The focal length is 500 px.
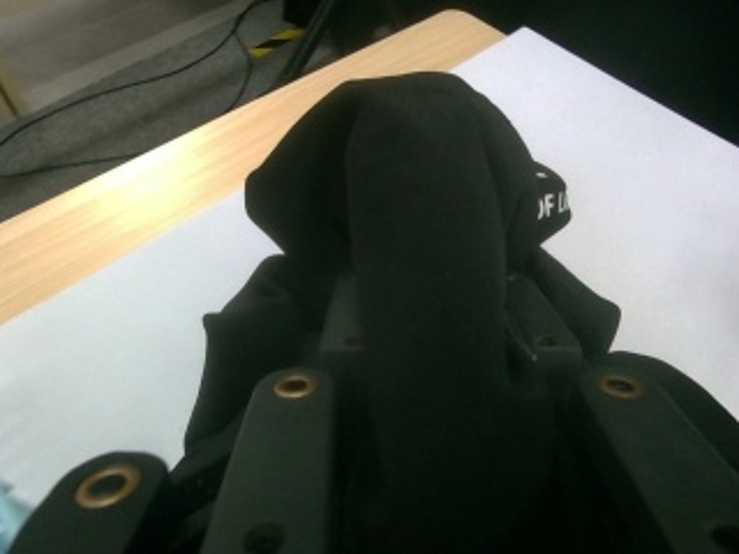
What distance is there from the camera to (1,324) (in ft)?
1.111

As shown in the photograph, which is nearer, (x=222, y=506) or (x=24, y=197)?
(x=222, y=506)

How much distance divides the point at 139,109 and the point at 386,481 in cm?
156.0

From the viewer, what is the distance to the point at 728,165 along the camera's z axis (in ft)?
1.595

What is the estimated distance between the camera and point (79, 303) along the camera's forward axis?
0.332 meters

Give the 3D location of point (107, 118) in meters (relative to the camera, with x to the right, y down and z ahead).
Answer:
(-0.709, -0.428, 1.366)

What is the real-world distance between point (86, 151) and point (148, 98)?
0.812 feet

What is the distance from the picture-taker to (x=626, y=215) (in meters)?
0.433

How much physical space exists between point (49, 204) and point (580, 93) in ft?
1.680

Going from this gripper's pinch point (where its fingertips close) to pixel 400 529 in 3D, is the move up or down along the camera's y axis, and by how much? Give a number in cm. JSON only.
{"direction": "down", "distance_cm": 2.5}

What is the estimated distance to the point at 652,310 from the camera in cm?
37.9

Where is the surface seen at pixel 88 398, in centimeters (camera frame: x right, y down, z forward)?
(-16.5, 7.2, 29.8)

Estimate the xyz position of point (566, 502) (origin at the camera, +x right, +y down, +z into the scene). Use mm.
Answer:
(27, 31, 67)

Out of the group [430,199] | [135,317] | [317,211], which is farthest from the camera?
[135,317]

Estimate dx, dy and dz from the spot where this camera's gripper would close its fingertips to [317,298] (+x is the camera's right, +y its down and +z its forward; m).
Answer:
(-0.024, -0.002, 0.004)

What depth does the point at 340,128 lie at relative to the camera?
94 mm

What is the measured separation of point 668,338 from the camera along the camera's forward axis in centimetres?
36.7

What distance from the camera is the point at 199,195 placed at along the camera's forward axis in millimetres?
420

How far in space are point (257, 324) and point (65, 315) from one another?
0.275 m

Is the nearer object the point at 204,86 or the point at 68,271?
the point at 68,271

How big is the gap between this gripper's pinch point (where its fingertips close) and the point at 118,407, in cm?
25.3

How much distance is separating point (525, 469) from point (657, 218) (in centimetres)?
44.2

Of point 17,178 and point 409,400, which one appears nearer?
point 409,400

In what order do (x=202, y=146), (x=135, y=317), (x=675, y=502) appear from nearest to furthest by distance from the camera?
(x=675, y=502) < (x=135, y=317) < (x=202, y=146)

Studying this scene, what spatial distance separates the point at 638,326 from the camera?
0.369 m

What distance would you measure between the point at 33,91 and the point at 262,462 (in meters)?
1.702

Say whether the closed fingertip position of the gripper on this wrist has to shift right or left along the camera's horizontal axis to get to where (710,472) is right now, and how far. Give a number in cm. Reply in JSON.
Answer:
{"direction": "right", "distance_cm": 2.6}
